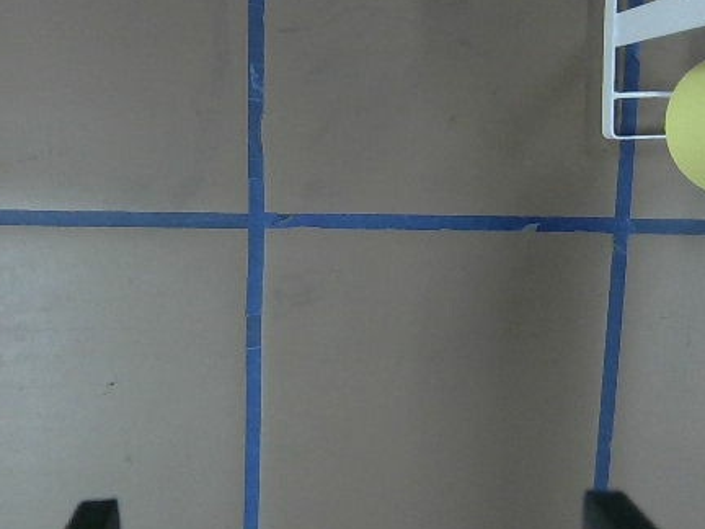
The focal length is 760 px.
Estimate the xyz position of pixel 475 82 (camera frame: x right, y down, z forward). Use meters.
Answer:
(0.078, -0.115, 0.484)

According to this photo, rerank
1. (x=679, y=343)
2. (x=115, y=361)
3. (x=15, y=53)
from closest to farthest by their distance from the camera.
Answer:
(x=15, y=53)
(x=115, y=361)
(x=679, y=343)

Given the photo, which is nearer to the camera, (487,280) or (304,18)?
(304,18)

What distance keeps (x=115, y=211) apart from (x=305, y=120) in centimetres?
13.5

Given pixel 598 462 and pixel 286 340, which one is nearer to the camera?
pixel 286 340

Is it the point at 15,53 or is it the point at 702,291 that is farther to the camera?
the point at 702,291

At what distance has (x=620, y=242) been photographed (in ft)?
1.673

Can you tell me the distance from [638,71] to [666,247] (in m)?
0.115

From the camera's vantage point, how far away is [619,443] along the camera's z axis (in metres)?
0.531

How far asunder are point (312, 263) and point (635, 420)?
0.242 m

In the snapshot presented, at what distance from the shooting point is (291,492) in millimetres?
515

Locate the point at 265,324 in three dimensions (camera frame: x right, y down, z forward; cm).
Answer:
(-5.7, 3.9, 49.5)

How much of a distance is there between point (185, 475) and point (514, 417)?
224 mm

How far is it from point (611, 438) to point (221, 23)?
37.5cm

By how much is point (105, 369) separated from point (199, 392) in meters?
0.064

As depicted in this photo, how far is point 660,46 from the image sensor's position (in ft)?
1.613

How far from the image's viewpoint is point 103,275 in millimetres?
480

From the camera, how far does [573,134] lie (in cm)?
49.5

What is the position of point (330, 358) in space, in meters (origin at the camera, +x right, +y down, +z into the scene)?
(-0.015, 0.062, 0.503)

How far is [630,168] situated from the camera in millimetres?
503

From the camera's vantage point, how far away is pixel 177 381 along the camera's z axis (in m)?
0.495

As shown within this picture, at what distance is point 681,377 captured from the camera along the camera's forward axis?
528 mm

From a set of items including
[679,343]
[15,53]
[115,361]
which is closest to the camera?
[15,53]
